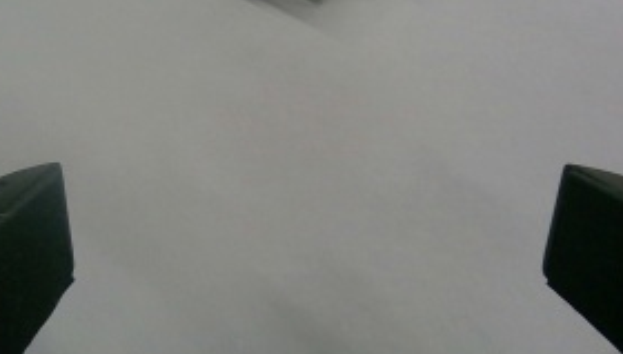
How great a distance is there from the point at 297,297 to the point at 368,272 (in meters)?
0.027

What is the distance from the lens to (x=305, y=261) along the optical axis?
6.95 inches

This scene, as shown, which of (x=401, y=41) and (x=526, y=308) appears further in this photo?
(x=401, y=41)

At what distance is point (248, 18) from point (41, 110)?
10.5 cm

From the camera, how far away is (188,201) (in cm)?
18.4

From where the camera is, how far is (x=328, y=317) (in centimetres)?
16.8

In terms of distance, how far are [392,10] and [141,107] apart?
0.432 feet

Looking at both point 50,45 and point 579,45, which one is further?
point 579,45

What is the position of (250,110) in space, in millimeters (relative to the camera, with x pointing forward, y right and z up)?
(206, -27, 29)

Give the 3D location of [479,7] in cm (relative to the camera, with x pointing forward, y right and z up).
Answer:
(24.7, 8.3, 8.5)

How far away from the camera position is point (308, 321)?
166 millimetres

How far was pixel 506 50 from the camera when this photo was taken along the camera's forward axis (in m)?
0.234

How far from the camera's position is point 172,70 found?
0.701ft

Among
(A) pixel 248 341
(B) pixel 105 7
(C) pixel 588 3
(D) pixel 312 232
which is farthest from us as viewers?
(C) pixel 588 3

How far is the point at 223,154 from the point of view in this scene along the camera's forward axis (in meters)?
0.195

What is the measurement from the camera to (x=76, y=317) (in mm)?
159

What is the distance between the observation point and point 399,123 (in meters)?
0.210

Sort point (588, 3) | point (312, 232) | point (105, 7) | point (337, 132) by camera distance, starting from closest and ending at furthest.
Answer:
point (312, 232), point (337, 132), point (105, 7), point (588, 3)

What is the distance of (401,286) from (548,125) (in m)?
0.099

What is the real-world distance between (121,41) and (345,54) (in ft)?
0.350

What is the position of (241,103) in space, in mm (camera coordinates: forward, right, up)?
(208, -31, 32)

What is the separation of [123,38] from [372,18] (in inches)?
4.77

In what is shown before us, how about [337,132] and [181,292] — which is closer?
[181,292]
